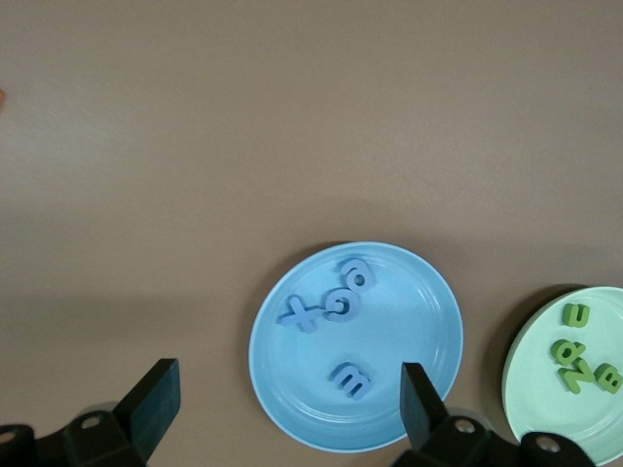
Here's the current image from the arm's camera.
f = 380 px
How far are the gripper fingertips from the blue D-like letter at [343, 302] (m)? 0.186
left/right distance from the fingertips to the blue plate at [405, 318]
(Unit: m) Count right as positive. +0.097
What advance is still needed to bring the fingertips level with the blue plate at [405, 318] (m)? 0.194
